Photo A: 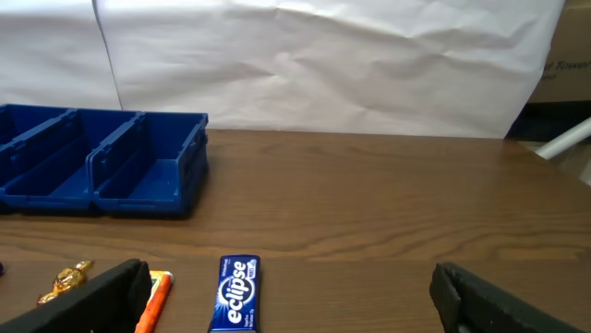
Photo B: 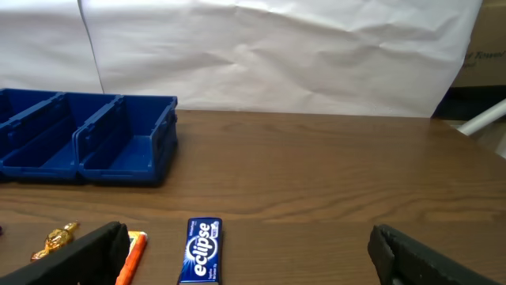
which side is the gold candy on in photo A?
left
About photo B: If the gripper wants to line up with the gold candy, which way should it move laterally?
left
